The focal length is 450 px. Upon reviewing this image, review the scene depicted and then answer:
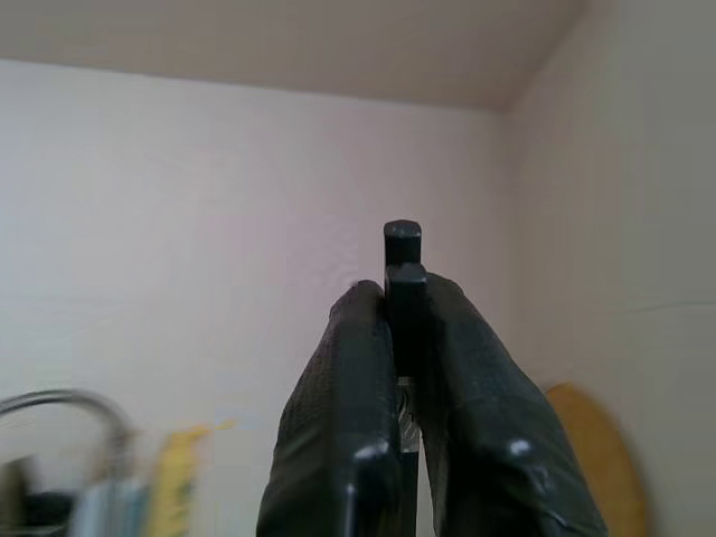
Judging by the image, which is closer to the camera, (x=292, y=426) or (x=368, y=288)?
(x=292, y=426)

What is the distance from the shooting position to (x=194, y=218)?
81.3 centimetres

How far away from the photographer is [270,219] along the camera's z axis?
0.817 m

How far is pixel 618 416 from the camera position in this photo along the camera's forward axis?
0.518 meters

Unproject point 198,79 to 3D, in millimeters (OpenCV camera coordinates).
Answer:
(-298, -342, 844)

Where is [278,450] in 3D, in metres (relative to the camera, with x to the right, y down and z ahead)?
(-0.011, 0.026, 0.063)

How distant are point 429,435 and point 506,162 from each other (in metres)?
0.908

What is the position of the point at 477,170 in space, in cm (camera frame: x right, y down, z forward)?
(23.1, -18.0, 88.2)

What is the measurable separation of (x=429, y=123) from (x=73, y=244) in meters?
0.695

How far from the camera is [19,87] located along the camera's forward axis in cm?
83.9

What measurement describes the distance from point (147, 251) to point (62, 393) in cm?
26.1

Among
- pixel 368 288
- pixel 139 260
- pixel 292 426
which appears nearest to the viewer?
pixel 292 426

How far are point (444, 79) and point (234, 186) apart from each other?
0.421 meters

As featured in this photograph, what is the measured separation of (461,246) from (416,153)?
0.201 metres

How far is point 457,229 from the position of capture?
32.96 inches

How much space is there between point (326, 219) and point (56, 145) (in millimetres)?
512

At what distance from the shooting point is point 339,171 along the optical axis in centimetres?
84.8

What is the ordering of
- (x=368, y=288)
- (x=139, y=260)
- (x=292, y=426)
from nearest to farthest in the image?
(x=292, y=426) → (x=368, y=288) → (x=139, y=260)

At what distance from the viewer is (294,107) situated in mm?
872

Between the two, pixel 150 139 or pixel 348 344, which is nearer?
pixel 348 344

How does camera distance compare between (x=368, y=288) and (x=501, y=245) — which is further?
(x=501, y=245)

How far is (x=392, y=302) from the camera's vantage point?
79 millimetres

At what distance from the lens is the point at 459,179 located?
87.0 centimetres
